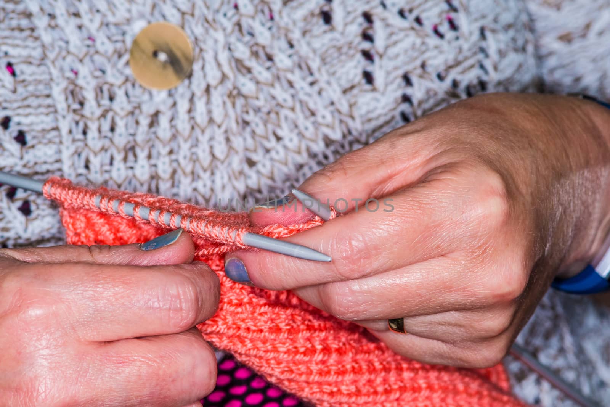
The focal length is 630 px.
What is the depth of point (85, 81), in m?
0.21
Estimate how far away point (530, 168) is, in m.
0.20
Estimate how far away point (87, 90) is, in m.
0.21
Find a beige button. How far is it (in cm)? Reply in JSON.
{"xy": [161, 56], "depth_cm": 21.5}
